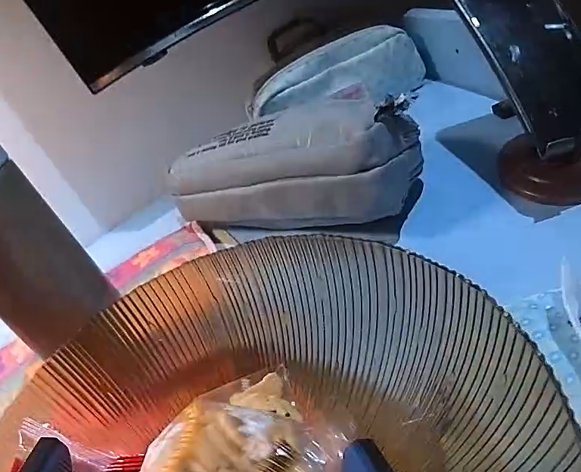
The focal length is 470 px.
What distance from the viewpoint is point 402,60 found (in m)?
0.467

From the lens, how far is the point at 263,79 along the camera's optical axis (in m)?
0.473

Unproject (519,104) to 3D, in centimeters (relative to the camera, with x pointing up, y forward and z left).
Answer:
(8.5, 25.3, -14.2)

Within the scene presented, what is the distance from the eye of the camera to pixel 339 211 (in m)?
0.312

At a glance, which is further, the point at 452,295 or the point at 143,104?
the point at 143,104

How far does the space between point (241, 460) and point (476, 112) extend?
386mm

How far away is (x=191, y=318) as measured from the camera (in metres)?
0.251

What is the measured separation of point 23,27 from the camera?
39.9 cm

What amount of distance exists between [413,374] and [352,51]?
0.368 meters

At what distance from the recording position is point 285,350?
0.240 meters

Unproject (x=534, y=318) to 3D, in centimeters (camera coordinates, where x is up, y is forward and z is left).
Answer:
(-2.7, 16.1, -9.6)

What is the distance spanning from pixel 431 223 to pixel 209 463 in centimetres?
23.4

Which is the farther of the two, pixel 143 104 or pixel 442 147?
pixel 143 104

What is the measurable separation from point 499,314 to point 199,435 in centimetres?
10.6

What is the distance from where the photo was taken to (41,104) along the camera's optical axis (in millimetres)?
442

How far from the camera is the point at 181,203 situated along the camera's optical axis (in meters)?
0.397

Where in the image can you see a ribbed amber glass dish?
[392,308]

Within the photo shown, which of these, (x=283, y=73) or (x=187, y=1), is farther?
(x=283, y=73)
